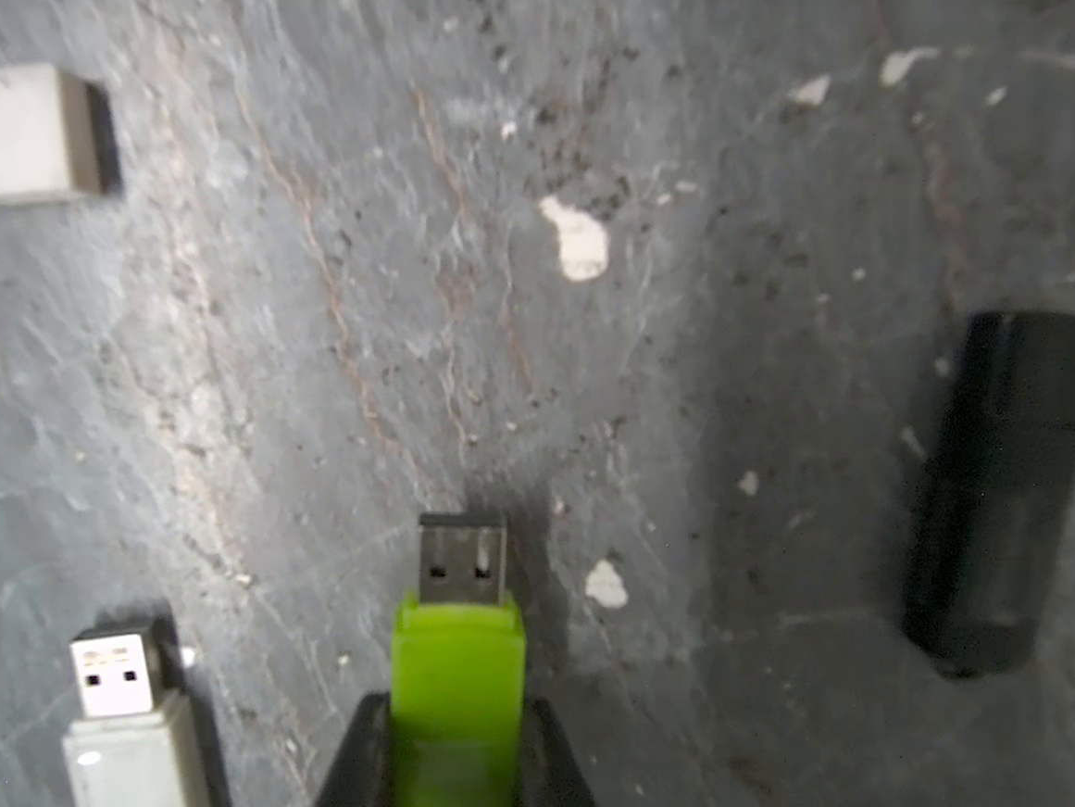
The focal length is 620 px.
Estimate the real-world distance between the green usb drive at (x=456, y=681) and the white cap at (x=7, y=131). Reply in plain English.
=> About 3.7 in.
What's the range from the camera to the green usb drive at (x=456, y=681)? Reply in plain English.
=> About 3.4 in.
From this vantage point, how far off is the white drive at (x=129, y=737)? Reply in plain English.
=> 4.0 in, roughly.
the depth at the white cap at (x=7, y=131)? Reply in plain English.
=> It's roughly 3.4 in from the lens.
